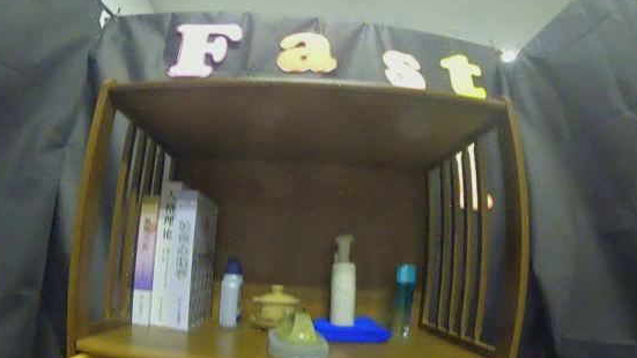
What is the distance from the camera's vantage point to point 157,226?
1.818 feet

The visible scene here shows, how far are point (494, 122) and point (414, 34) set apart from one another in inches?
52.02

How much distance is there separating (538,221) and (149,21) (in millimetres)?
1821

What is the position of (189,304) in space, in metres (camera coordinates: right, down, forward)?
(-0.195, 0.218, 0.523)

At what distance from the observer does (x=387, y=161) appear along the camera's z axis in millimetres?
738

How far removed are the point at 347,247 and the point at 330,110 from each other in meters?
0.298

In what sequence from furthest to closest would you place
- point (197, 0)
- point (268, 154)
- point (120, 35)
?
1. point (197, 0)
2. point (120, 35)
3. point (268, 154)

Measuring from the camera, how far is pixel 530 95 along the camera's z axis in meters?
1.402

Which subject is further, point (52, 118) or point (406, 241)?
point (52, 118)

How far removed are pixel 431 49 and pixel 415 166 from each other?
109.9 cm

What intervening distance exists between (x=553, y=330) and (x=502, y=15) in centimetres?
278.5

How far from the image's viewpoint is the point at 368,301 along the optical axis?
0.716 m

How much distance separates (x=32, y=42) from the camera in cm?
93.7

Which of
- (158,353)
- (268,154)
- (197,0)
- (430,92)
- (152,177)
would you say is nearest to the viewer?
(158,353)

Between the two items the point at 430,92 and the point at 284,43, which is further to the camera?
the point at 284,43

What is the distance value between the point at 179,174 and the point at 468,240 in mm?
576

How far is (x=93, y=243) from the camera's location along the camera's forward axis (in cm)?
39.3

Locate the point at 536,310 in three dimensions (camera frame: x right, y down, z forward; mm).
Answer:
(772, 449, 1058)

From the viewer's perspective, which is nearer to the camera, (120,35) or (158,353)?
(158,353)

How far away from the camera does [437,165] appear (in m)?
0.739

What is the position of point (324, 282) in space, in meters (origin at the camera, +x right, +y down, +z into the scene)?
(0.016, 0.230, 0.719)

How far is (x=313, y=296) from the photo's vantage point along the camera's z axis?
70.9 cm

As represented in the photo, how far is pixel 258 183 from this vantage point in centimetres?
76.8
